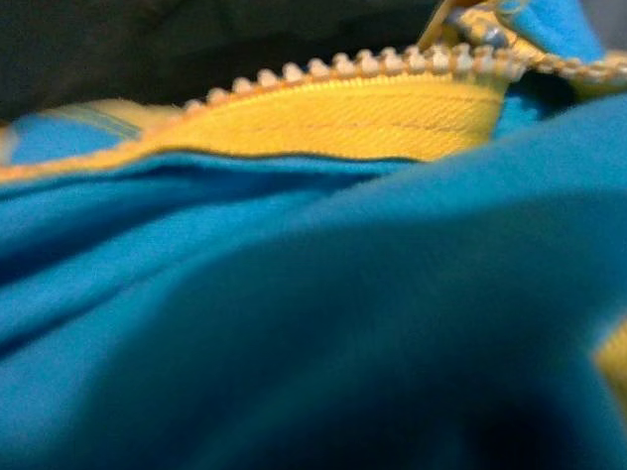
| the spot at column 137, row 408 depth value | 6.4 cm |
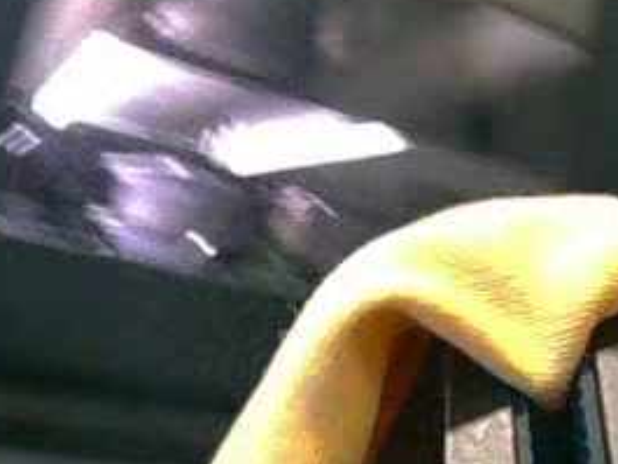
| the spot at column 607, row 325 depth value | 8.2 cm |
